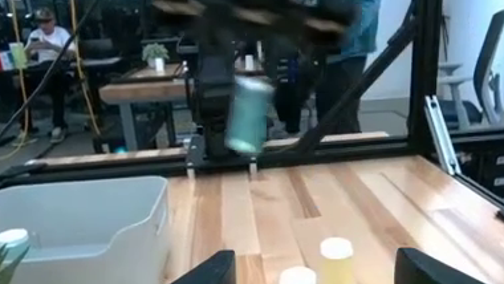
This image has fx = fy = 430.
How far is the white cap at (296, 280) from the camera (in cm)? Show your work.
Real span ≈ 2.8 cm
Opposite edges: (280, 280), (316, 280)
Span in pixels = 316 − 280 = 36 px
Depth = focal length × real span / span in pixels = 430 × 2.8 / 36 = 33.4 cm
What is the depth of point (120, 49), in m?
3.499
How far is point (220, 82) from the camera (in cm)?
64.4
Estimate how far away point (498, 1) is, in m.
3.056
